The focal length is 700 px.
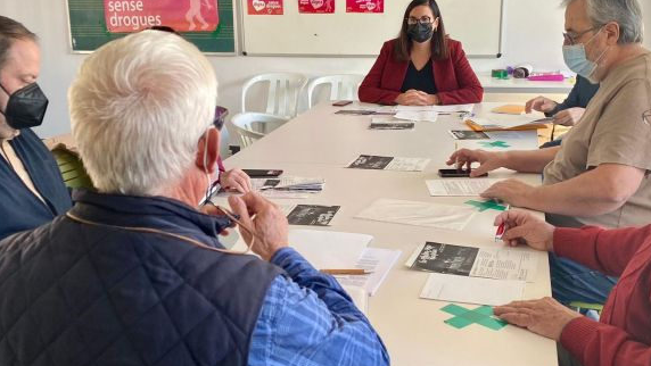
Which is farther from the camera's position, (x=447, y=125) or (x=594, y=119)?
(x=447, y=125)

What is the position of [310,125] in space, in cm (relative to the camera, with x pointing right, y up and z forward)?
(-8, 28, 345)

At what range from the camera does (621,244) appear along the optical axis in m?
1.69

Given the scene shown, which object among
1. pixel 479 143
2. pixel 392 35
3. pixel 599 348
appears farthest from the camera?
pixel 392 35

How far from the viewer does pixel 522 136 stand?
3071 mm

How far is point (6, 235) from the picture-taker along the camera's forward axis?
69.5 inches

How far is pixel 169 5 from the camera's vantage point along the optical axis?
5.35 metres

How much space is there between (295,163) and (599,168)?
1168 mm

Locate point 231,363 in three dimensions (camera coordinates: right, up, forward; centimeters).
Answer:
(-12, -23, 88)

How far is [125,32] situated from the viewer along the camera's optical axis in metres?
5.52

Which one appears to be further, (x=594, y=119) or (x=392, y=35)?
(x=392, y=35)

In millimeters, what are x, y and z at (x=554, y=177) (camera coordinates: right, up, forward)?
(736, 16, 2223)

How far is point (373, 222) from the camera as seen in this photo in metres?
1.98

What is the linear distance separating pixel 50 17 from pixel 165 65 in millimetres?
5263

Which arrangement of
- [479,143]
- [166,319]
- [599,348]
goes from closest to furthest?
[166,319]
[599,348]
[479,143]

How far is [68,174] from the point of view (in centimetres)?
259

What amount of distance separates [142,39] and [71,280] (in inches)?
13.4

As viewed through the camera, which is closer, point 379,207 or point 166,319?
point 166,319

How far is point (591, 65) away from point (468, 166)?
22.6 inches

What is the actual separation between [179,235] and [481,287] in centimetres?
81

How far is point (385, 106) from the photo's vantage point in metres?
3.94

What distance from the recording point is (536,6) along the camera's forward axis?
15.8 feet

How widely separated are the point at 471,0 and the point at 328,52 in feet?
3.65
